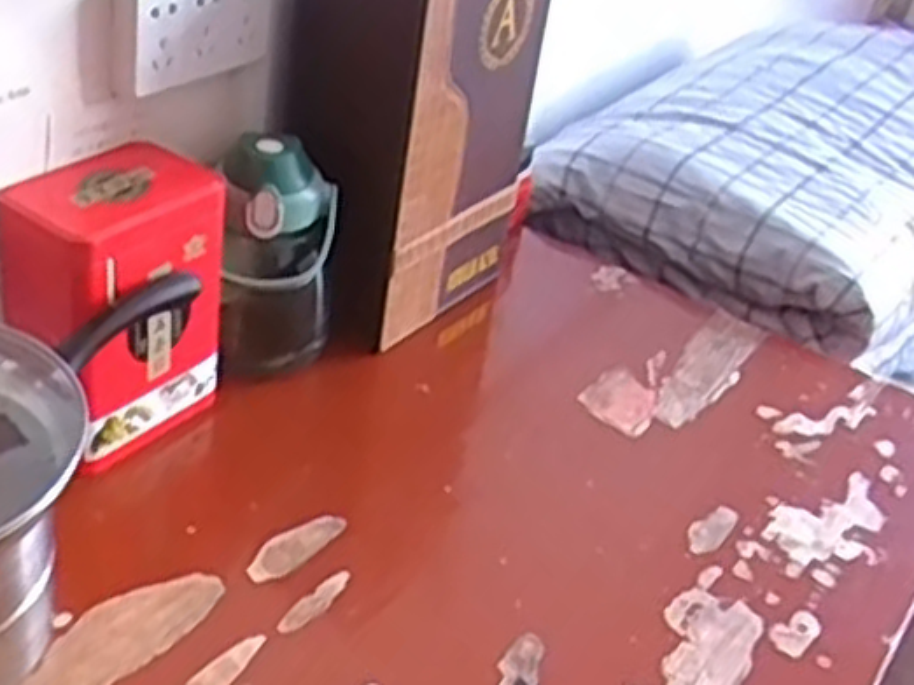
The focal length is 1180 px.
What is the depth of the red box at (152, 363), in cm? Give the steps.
Edges: (106, 150), (104, 468)
Actual span ~ 23.3 cm
Apparent span = sqrt((106 - 104)**2 + (468 - 150)**2) = 318 px
Depth = focal length * actual span / apparent span = 1180 * 23.3 / 318 = 86.5 cm
